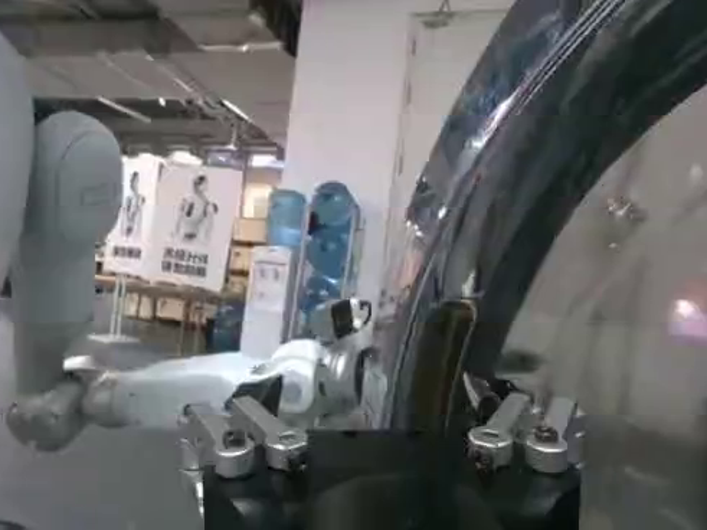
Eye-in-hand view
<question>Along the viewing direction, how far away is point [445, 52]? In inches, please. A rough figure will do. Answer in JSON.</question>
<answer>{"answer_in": 133}</answer>
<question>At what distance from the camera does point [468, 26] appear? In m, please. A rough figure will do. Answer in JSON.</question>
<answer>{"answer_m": 3.35}</answer>
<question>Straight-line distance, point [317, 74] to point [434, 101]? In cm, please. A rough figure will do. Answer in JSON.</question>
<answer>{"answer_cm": 95}</answer>
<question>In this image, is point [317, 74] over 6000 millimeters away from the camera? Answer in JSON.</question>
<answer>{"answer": false}</answer>
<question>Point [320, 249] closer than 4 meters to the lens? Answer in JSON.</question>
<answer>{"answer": true}</answer>
